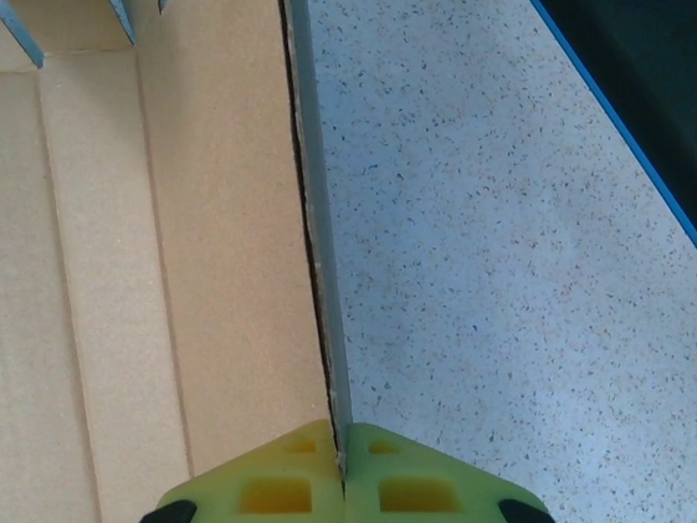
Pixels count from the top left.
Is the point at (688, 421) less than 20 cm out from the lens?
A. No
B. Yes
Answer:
A.
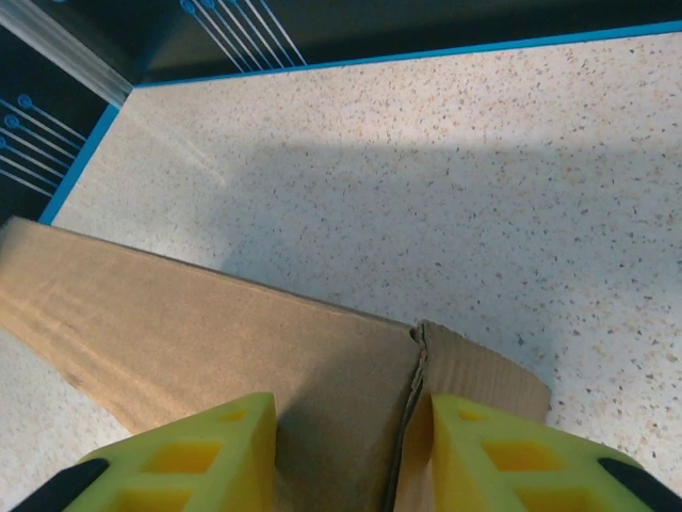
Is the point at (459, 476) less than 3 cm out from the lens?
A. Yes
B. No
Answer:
B.
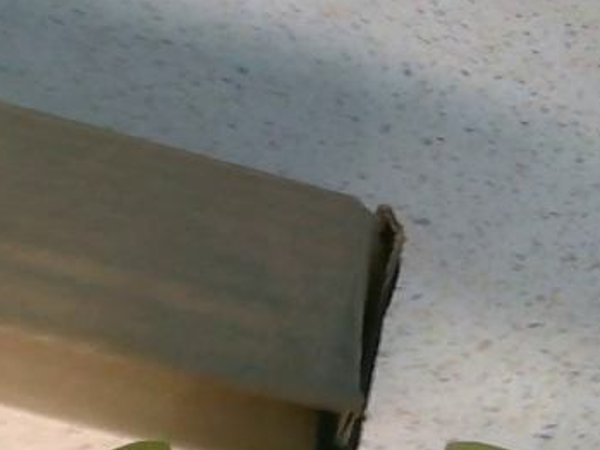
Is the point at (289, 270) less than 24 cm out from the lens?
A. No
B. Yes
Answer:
B.
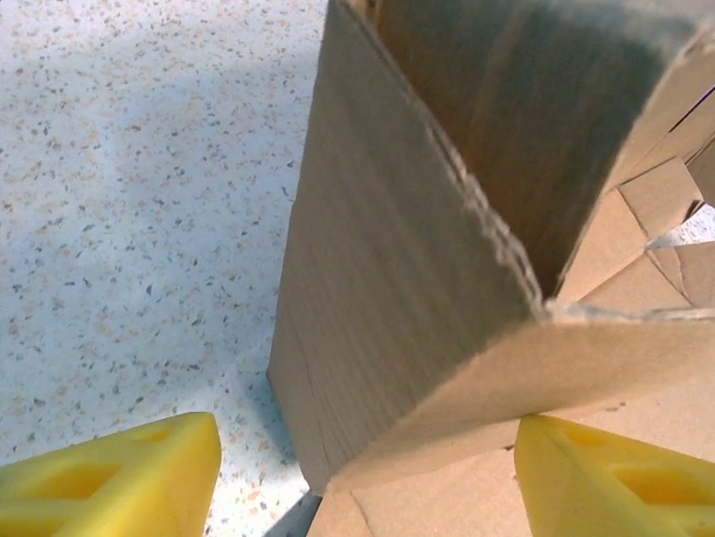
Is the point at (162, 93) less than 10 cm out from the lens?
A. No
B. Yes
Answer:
A.
